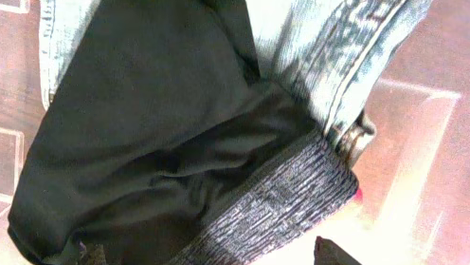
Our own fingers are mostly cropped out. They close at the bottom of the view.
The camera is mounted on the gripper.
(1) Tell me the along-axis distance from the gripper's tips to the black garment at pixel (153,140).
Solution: 0.122 metres in the pointing direction.
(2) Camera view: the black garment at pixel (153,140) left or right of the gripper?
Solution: Left!
